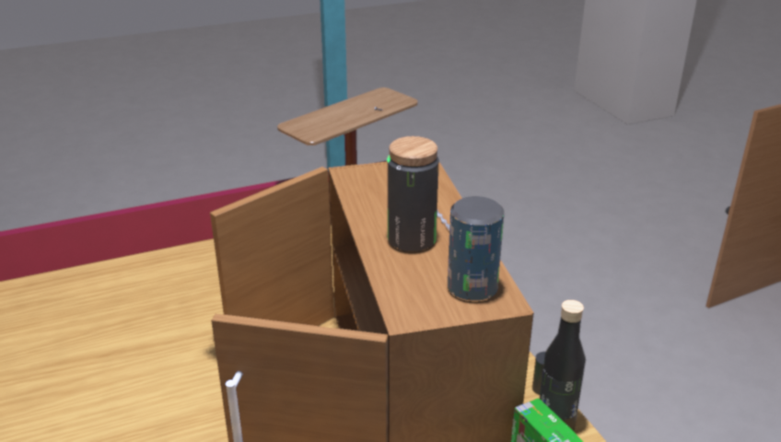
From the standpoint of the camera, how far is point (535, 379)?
4.351ft

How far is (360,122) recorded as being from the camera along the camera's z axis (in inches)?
63.54

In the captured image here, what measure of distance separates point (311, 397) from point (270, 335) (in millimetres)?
105

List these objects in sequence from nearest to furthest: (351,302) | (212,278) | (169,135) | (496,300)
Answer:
1. (496,300)
2. (351,302)
3. (212,278)
4. (169,135)

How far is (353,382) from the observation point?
1.013m

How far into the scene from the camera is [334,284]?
1.469 metres

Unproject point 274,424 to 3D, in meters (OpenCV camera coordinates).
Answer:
(-0.153, 0.269, 1.078)

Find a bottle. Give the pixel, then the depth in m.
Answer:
[565,366], 1.181 m

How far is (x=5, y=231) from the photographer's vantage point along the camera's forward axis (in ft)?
5.177

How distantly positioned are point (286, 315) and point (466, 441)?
44.2 centimetres

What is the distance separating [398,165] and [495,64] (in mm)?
3806

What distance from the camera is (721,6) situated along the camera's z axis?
18.794 ft

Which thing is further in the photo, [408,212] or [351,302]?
[351,302]

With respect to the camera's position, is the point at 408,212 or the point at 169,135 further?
the point at 169,135

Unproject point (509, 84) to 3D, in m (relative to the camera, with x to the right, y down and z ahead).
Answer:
(0.655, -0.751, 4.476)

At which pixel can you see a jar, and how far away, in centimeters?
(413, 193), 107.9 centimeters

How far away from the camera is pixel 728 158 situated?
3699 mm

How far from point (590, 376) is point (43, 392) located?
163.0cm

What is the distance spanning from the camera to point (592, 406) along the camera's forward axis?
7.691ft
